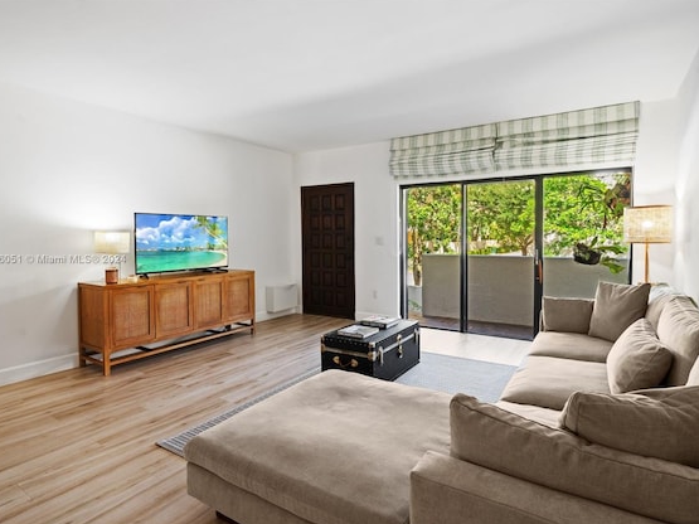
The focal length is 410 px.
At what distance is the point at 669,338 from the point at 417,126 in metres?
3.61

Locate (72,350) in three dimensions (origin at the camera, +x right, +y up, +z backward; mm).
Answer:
(-2566, -825, -3966)

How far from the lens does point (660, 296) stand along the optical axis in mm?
2613

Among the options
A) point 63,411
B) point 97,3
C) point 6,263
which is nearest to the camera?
point 97,3

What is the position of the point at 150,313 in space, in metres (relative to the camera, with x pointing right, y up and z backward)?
(-1.88, -0.48, -4.02)

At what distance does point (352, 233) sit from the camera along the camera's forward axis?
5.99 meters

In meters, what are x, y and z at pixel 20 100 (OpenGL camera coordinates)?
(-2.77, 1.37, -3.62)

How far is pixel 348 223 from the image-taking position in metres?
6.02

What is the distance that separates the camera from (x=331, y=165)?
610 centimetres

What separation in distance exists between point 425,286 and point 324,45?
3.46 m

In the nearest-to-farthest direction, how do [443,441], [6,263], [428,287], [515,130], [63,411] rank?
[443,441] → [63,411] → [6,263] → [515,130] → [428,287]

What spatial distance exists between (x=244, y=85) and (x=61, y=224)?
2.13 metres

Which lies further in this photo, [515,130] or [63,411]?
[515,130]

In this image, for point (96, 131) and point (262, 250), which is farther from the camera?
point (262, 250)

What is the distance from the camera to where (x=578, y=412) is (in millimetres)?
1007

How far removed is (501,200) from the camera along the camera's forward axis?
4860mm

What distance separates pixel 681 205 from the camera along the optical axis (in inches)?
132

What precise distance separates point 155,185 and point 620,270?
4.94 m

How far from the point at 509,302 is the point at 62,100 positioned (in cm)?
503

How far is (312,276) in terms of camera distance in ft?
21.1

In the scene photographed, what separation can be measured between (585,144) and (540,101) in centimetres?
73

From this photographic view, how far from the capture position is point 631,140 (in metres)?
3.96

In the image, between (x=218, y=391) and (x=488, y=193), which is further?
(x=488, y=193)
